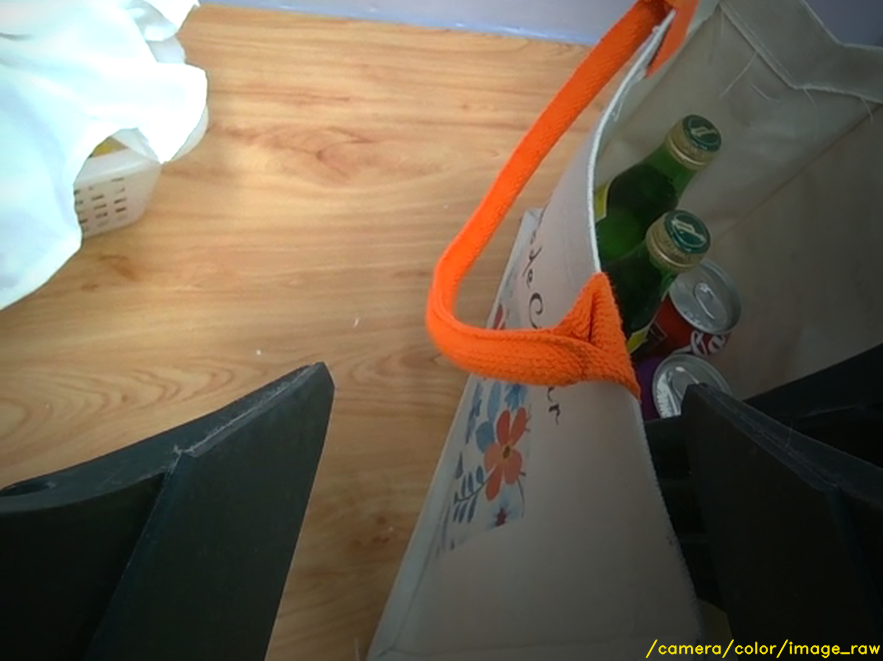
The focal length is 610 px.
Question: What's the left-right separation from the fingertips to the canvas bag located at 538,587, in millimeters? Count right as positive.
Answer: 11

